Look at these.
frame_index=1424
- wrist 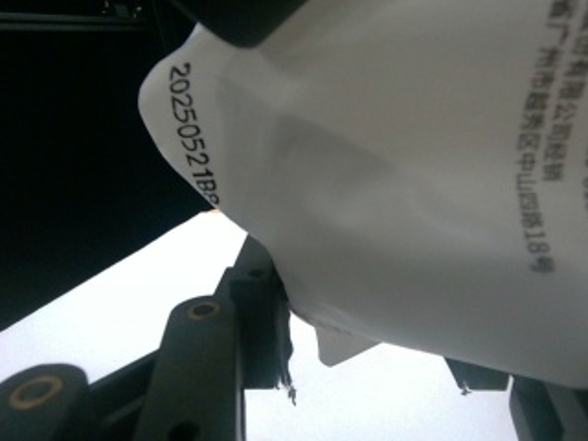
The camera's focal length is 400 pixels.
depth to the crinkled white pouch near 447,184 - 5.9cm.
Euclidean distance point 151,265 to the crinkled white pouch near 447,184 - 42.9cm.
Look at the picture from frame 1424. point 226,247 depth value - 45.7cm.
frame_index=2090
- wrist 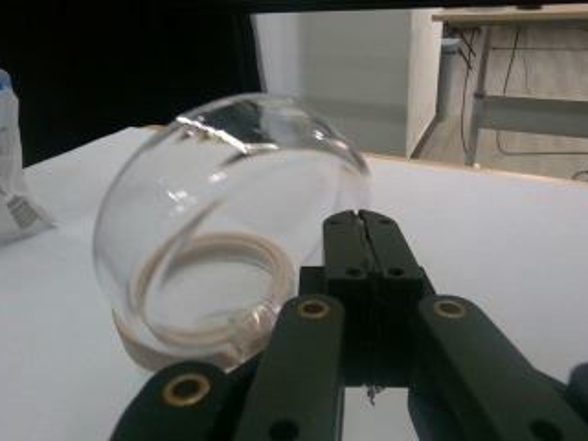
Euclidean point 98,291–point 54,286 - 4.3cm.
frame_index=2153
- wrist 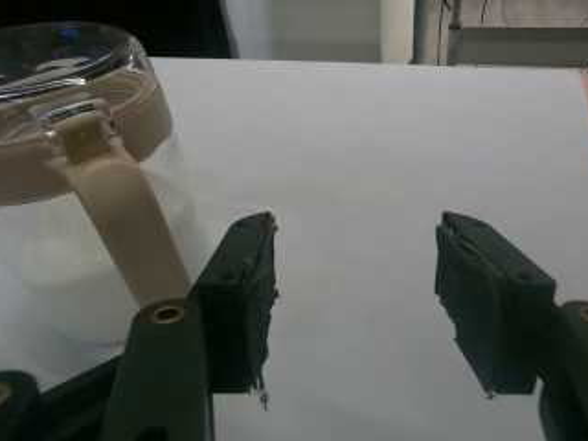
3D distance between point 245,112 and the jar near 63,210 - 26.0cm.
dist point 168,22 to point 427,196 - 145.6cm.
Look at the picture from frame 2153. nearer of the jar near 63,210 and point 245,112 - The jar near 63,210.
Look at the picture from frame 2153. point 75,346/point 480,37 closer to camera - Point 75,346.
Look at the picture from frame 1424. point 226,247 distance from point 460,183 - 41.2cm.
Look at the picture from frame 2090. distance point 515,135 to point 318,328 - 256.9cm.
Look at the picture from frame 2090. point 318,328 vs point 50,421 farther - Point 50,421.
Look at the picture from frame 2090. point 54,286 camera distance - 34.9cm.
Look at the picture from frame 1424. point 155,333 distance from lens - 32.8cm.
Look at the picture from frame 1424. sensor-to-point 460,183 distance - 5.8cm.
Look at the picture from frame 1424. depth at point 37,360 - 32.4cm.
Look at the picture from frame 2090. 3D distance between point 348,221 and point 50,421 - 22.9cm.
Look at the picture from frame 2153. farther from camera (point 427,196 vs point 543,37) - Point 543,37.
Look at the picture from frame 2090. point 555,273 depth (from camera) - 29.7cm.
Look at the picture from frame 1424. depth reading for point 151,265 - 44.7cm.
